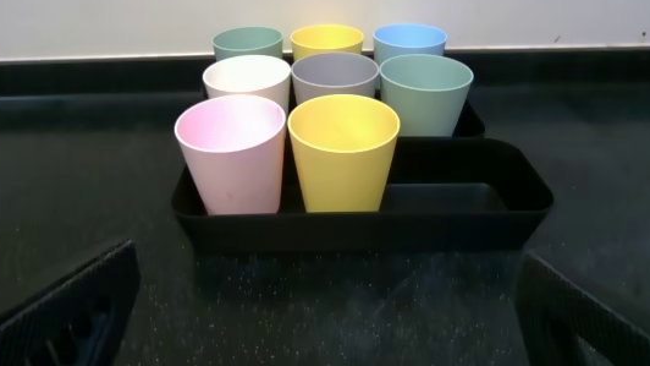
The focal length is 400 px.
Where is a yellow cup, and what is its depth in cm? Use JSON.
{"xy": [345, 126], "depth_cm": 34.5}
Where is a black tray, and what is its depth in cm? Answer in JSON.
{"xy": [467, 201], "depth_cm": 34.7}
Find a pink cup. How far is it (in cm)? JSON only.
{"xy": [247, 119], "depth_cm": 33.4}
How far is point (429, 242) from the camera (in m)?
0.296
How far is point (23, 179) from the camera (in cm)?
40.0
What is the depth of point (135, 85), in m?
0.564
